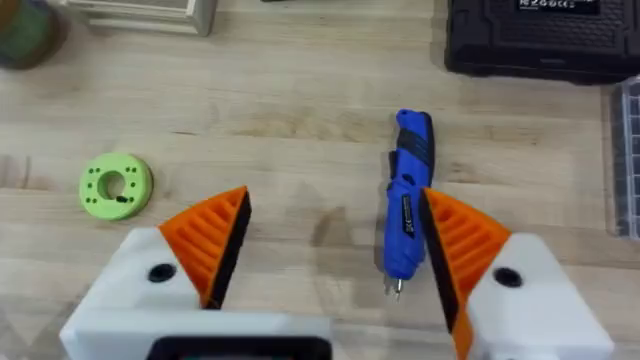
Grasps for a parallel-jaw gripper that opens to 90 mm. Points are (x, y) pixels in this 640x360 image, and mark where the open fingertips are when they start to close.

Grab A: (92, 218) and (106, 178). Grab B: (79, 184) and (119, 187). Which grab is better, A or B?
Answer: B

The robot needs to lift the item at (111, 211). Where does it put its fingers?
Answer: [[120, 185], [132, 148]]

